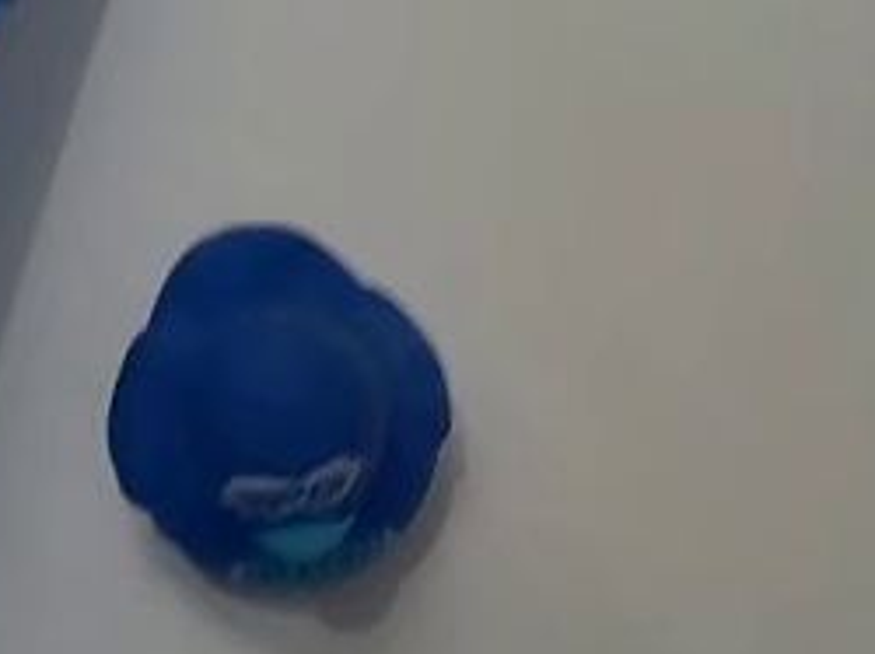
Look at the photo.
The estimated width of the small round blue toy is 5 cm.
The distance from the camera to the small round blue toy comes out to 17 cm.
